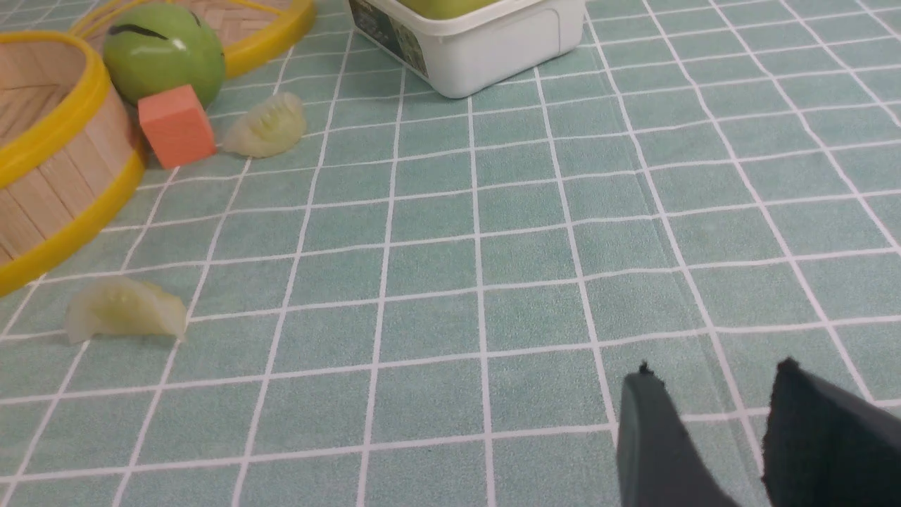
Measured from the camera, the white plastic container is 42.1 cm away.
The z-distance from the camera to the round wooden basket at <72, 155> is 35.1 cm.
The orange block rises 3.7 cm from the table.
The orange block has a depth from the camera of 41.0 cm.
